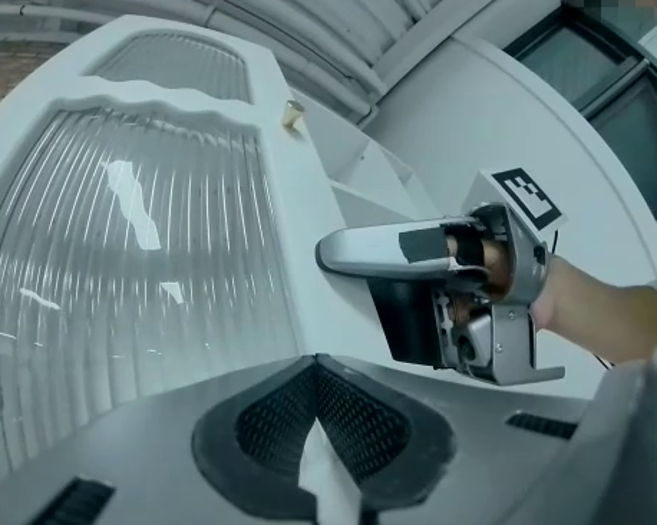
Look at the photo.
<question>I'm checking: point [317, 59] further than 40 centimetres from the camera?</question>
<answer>Yes.</answer>
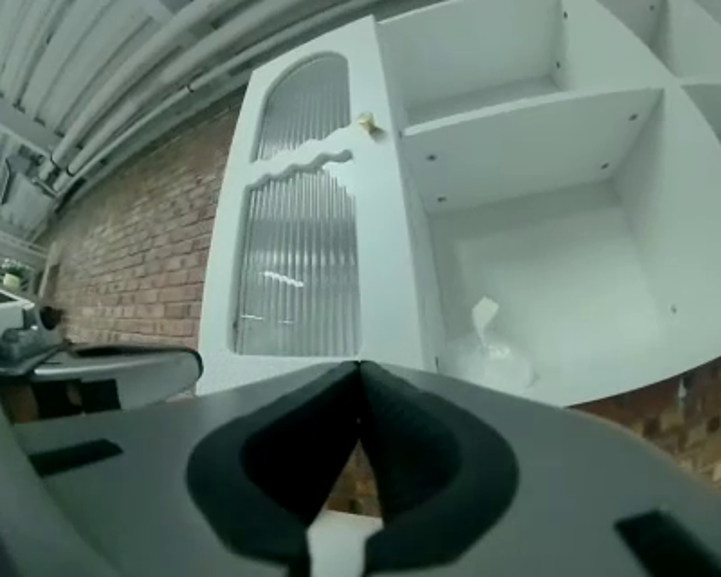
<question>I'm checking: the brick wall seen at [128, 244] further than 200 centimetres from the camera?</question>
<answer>No.</answer>
